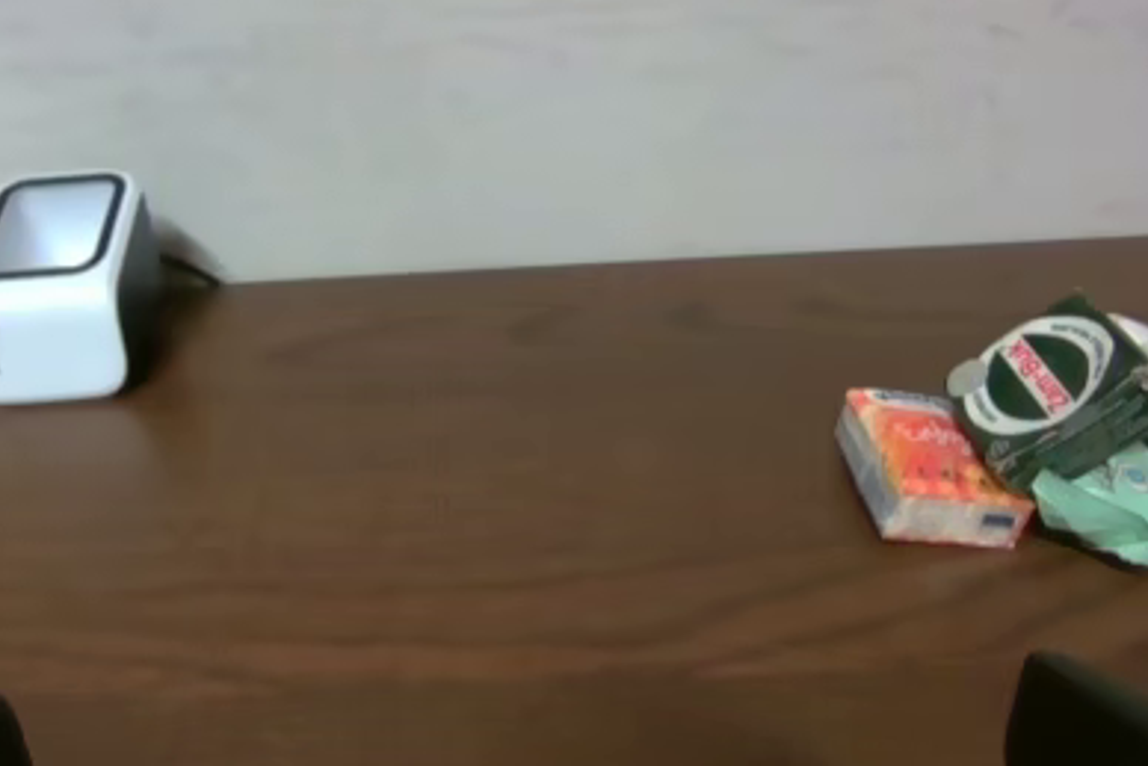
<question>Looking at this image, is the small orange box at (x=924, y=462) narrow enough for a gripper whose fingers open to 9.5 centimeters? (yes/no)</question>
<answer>Yes</answer>
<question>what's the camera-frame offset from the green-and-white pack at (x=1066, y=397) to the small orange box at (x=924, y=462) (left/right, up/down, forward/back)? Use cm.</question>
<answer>Left by 4.2 centimeters / down by 2.4 centimeters / forward by 2.1 centimeters</answer>
